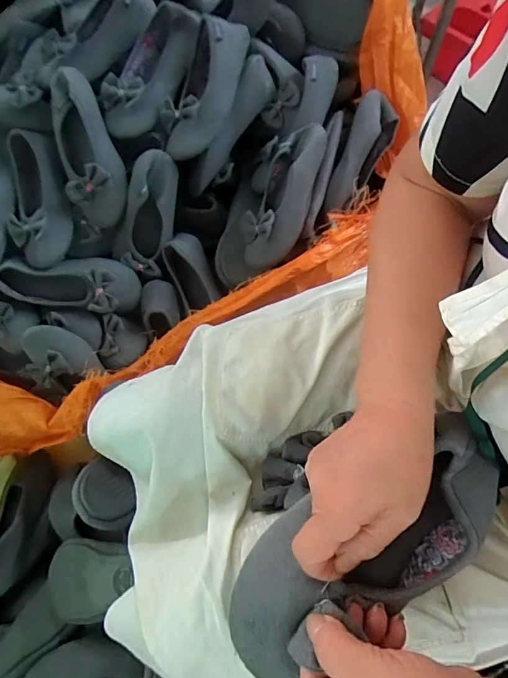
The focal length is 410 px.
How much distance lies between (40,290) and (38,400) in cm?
19.4

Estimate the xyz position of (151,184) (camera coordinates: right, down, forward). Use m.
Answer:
(-0.170, -0.257, 0.676)

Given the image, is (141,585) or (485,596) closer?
(485,596)

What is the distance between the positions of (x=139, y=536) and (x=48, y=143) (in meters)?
0.660

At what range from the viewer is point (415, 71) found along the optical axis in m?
0.691

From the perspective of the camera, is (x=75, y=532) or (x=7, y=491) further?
(x=7, y=491)

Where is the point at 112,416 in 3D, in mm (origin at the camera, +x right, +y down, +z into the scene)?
(-136, 74, 390)

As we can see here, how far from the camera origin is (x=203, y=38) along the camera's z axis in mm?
698

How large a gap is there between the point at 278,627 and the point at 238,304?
41.7cm

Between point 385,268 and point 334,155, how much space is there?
1.335 feet

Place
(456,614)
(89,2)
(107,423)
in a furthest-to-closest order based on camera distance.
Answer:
(89,2) > (107,423) > (456,614)

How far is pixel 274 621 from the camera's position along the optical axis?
0.867 feet

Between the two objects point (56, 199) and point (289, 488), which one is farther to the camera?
point (56, 199)

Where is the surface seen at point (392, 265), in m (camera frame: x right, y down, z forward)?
(0.110, -0.059, 0.323)

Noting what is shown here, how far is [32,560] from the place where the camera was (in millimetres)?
642

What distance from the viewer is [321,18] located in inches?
29.49

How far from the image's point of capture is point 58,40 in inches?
28.16

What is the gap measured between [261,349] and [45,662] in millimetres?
476

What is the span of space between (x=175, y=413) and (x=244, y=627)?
169 mm

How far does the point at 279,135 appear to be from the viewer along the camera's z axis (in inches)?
27.33

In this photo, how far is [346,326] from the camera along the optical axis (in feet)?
1.277

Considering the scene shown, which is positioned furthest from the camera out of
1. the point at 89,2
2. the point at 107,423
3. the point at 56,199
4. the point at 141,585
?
the point at 89,2

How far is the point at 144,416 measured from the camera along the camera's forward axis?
0.372m
